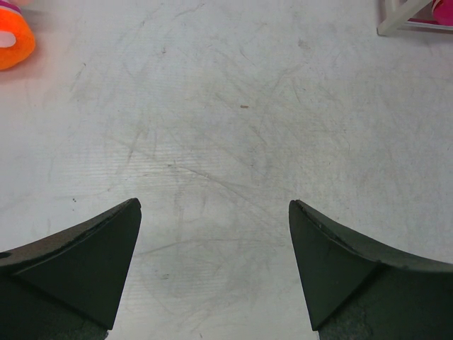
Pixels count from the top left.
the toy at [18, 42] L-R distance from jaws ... left: 0.211 m
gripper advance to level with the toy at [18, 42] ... 0.198 m
